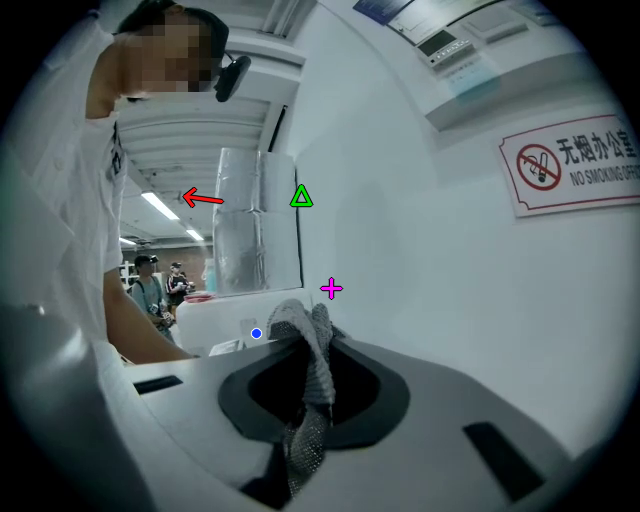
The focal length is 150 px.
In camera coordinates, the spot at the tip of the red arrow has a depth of 83.6 inches.
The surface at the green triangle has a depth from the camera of 26.9 inches.
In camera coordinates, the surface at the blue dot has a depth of 19.2 inches.
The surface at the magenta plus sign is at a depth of 18.9 inches.
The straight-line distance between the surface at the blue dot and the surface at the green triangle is 24.5 inches.
